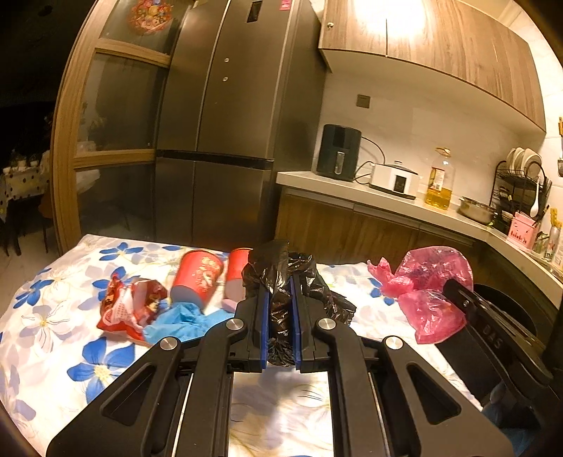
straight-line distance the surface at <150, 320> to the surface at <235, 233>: 0.718 meters
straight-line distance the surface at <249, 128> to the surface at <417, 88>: 1.134 meters
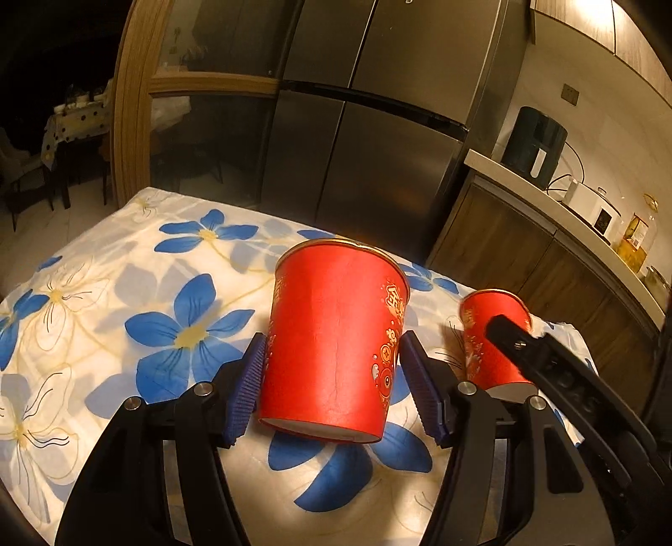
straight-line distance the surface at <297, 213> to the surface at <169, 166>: 0.540 meters
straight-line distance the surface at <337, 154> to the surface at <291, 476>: 0.797 meters
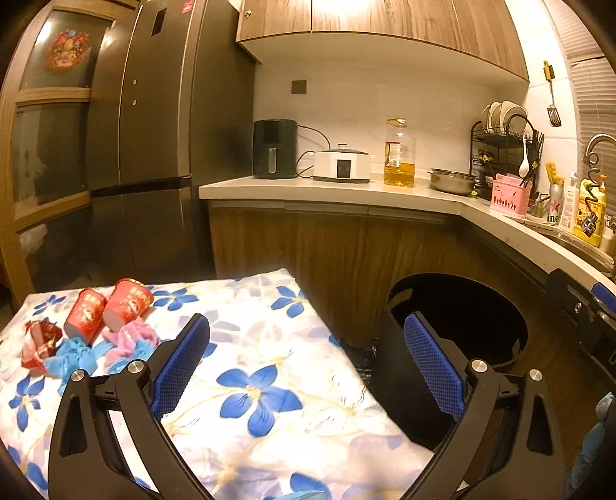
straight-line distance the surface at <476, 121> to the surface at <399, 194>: 0.960 meters
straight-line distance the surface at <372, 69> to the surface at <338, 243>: 1.052 meters
